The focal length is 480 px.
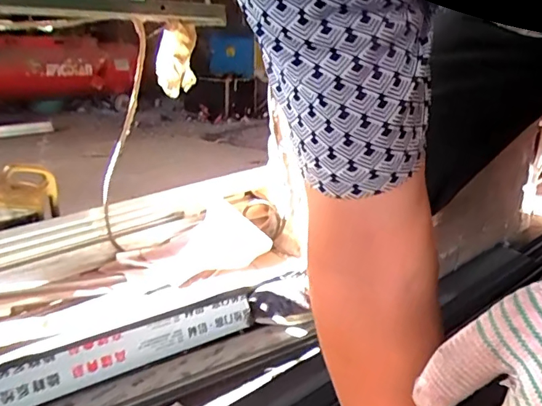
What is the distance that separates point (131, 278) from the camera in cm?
108.7

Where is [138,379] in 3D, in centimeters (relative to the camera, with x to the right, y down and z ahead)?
(-20.4, 27.3, 74.8)

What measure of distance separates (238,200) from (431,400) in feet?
3.780

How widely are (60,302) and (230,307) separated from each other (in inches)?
14.66

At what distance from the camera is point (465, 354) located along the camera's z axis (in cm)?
25.3

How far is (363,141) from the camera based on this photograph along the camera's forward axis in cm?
27.6

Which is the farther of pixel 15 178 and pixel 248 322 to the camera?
pixel 15 178

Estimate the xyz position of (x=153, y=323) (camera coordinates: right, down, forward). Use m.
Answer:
(-0.192, 0.197, 0.788)

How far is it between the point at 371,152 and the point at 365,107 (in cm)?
2.6

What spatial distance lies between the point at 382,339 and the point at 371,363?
1.9 centimetres

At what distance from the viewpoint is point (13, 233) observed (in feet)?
3.565

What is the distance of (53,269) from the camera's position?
3.641 ft

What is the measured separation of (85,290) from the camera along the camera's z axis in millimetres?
1020

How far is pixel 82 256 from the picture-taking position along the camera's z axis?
3.825 feet

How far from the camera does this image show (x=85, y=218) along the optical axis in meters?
1.214

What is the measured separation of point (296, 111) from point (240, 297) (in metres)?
0.655

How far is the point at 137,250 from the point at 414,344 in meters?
1.010

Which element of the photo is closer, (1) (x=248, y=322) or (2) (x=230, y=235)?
(1) (x=248, y=322)

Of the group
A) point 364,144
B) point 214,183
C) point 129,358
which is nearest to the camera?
point 364,144

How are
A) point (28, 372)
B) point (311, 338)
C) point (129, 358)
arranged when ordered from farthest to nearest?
point (311, 338), point (129, 358), point (28, 372)

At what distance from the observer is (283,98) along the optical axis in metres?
0.301

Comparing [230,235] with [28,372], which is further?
[230,235]

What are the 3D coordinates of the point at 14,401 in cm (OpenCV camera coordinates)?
(-34.9, 27.0, 65.8)
